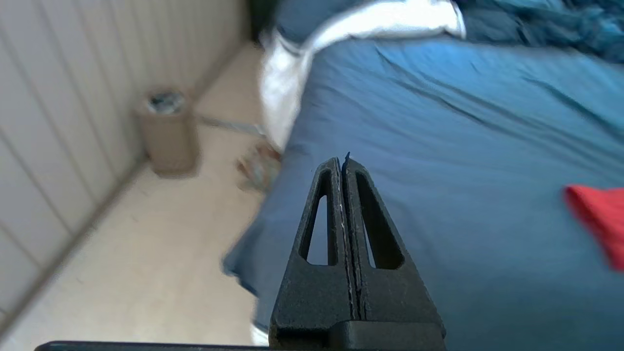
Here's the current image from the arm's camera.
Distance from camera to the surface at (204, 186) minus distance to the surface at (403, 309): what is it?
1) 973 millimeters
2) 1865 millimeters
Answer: 1
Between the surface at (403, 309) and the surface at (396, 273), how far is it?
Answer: 11 millimeters
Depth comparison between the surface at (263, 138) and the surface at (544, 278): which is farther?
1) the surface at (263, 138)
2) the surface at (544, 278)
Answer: 1
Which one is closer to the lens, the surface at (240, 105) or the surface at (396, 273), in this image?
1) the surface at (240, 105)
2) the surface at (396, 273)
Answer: 2
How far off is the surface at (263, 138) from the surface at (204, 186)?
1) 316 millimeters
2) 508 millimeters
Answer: 1
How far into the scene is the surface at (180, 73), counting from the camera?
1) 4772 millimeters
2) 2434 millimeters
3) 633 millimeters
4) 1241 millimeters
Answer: 4
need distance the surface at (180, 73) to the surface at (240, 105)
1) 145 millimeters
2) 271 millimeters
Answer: 2
